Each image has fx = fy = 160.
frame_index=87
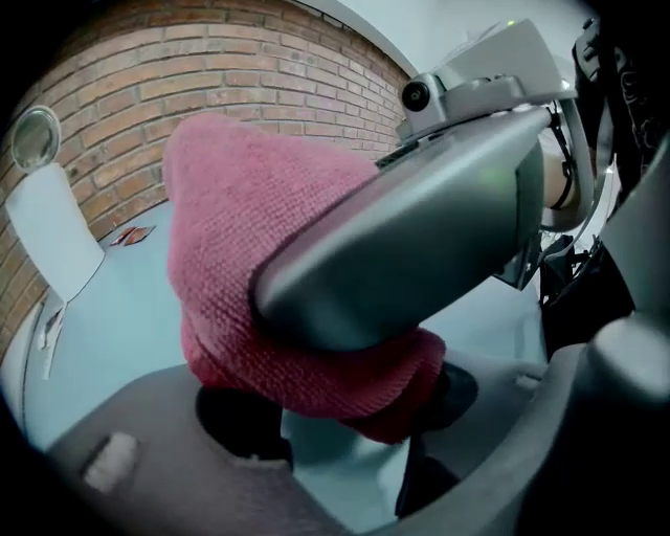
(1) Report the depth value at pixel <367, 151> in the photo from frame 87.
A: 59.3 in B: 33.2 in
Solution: B
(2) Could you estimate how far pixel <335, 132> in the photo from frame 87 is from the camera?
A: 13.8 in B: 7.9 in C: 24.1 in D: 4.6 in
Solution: C
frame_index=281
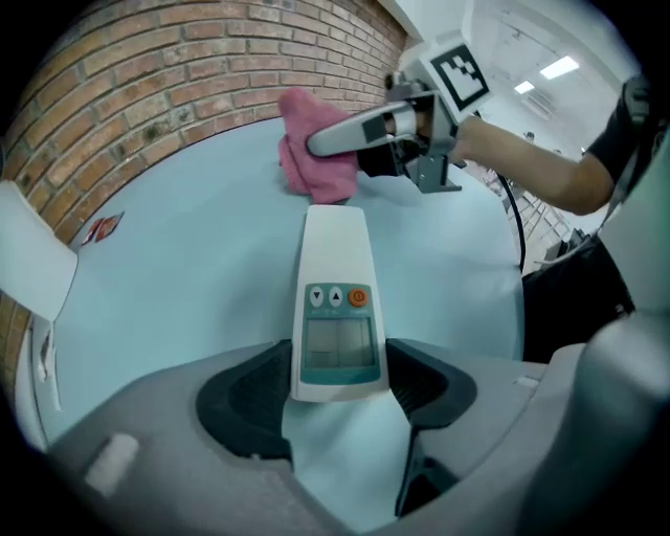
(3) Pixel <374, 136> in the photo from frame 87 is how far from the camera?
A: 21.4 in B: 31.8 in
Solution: B
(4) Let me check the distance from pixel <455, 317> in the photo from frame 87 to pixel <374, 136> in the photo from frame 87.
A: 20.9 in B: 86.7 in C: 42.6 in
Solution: C
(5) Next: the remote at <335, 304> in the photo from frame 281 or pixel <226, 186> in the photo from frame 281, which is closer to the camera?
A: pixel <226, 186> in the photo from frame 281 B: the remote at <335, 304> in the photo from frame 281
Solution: B
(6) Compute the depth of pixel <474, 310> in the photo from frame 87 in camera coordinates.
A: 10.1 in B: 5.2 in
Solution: B
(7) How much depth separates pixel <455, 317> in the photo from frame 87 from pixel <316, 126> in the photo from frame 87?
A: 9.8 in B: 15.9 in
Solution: B
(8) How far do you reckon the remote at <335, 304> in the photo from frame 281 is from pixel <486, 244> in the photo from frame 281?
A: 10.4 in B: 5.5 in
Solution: A
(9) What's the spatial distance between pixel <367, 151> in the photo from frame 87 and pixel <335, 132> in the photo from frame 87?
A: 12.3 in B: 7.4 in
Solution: A
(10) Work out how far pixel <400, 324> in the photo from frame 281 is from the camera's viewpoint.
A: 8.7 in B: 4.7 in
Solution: B
